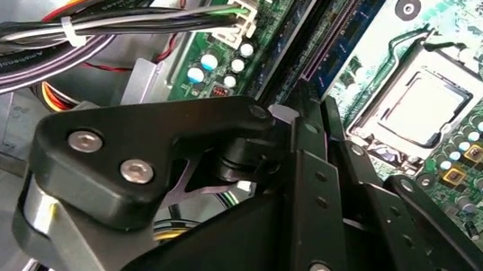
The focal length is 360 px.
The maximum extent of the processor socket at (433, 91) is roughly 2.6 inches.
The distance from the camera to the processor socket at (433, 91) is 7.1 inches.
